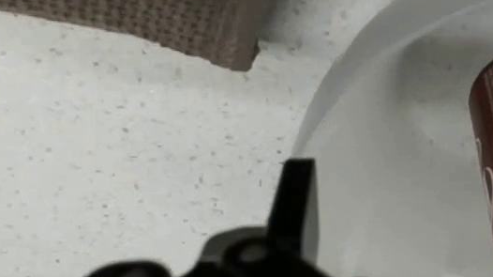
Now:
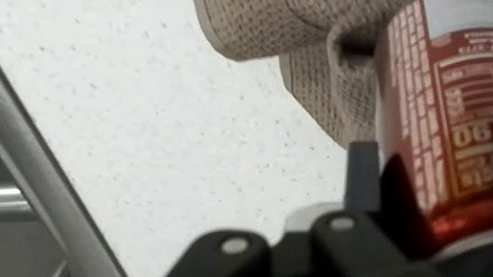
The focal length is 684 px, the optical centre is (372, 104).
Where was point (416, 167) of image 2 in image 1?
moved
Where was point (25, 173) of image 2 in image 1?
out of view
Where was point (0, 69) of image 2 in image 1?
out of view
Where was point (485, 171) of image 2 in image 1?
moved
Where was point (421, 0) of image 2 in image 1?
moved
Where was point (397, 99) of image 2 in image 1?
moved
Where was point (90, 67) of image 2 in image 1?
out of view
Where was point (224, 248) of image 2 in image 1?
on the gripper
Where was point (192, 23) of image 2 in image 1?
out of view
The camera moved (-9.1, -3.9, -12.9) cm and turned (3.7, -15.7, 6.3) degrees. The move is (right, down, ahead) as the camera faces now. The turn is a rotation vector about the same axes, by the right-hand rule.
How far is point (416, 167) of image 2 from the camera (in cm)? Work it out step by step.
In image 1: it moved, so can't triangulate
Depth by eye ≈ 14.9 cm
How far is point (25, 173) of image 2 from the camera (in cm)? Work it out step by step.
In image 1: out of view, so can't triangulate
Depth by eye ≈ 50.9 cm
